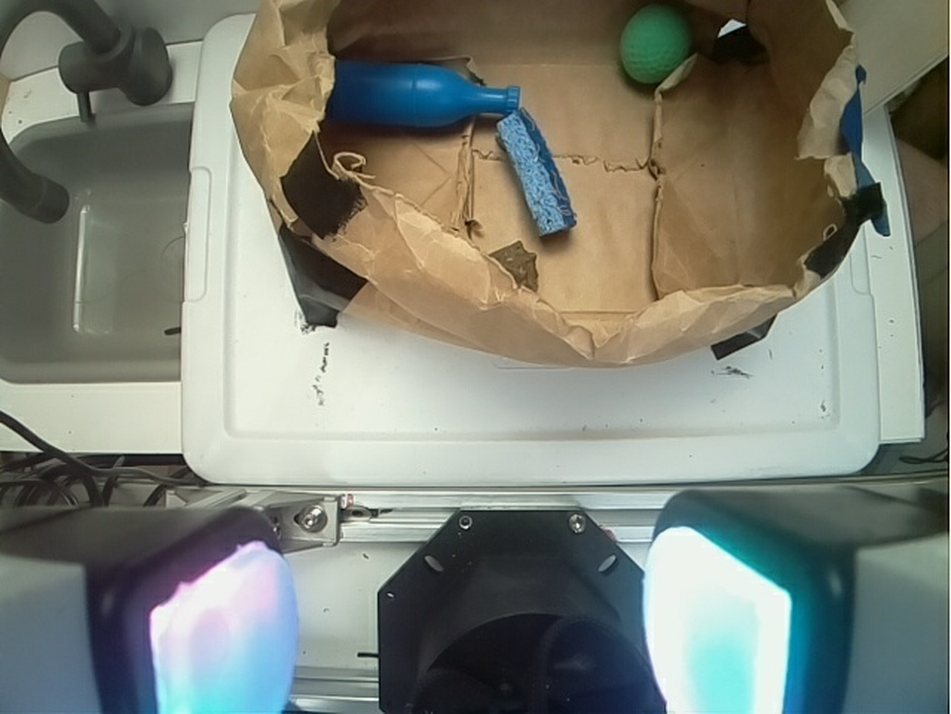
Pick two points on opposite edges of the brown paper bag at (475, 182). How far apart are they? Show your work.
True size ≈ 21.7 cm
Opposite edges: (260, 182), (855, 182)
Apparent size = 855 − 260 = 595 px
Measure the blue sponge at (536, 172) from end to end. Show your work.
True size ≈ 6.7 cm
Opposite edges: (511, 115), (561, 229)
Apparent size = √((561 − 511)² + (229 − 115)²) = 124 px
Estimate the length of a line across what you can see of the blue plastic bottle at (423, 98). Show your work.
True size ≈ 3.3 cm
Opposite edges: (422, 126), (425, 64)
Apparent size = √((425 − 422)² + (126 − 64)²) = 62 px
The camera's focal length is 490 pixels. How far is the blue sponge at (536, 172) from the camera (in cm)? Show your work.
Distance from the camera = focal length × true size ÷ apparent size = 490 × 6.7 ÷ 124 = 26.5 cm
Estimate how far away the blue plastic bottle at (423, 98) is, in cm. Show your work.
Distance from the camera = focal length × true size ÷ apparent size = 490 × 3.3 ÷ 62 = 26.1 cm
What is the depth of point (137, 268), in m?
0.362
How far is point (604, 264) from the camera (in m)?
0.278
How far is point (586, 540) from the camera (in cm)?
26.2
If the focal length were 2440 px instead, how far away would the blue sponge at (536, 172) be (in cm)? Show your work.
Distance from the camera = focal length × true size ÷ apparent size = 2440 × 6.7 ÷ 124 = 131.8 cm
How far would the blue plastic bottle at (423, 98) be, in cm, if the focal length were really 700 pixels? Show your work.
Distance from the camera = focal length × true size ÷ apparent size = 700 × 3.3 ÷ 62 = 37.3 cm
